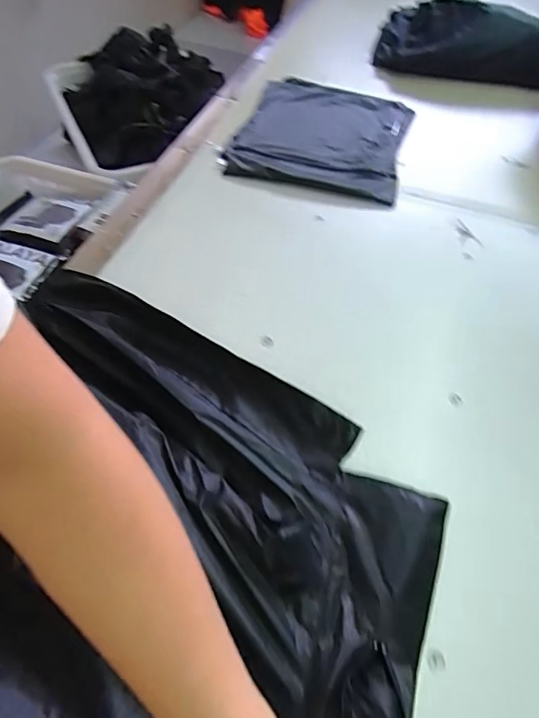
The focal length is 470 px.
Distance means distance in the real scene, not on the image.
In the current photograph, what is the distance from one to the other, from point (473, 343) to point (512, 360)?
0.157ft

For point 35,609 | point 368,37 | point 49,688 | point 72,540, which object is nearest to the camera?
point 72,540

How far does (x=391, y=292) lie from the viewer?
64.0cm

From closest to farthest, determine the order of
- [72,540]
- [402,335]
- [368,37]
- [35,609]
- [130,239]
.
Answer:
[72,540]
[35,609]
[402,335]
[130,239]
[368,37]

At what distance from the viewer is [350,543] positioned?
16.42 inches

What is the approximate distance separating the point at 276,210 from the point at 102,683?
583 mm

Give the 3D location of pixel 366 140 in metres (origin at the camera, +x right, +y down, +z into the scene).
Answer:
(0.168, -0.382, 0.787)

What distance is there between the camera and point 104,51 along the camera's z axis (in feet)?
5.562

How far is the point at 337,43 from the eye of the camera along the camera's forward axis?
3.485 feet

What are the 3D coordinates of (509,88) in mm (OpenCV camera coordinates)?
(508, -576, 955)

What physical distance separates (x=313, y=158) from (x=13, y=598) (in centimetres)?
69.7

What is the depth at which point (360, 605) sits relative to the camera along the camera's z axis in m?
0.389

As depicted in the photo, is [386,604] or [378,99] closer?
[386,604]

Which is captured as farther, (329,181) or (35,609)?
(329,181)

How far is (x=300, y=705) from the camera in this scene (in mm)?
341

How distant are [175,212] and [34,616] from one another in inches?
20.75

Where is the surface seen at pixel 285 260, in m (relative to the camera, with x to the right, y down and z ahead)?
(0.023, -0.146, 0.667)

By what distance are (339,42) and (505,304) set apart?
2.722 ft

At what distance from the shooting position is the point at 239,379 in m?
0.495

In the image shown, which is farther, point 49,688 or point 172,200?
point 172,200

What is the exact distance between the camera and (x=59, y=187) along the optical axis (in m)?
1.394

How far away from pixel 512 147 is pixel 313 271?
23.37 inches

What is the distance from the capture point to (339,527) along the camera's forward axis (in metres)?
0.424
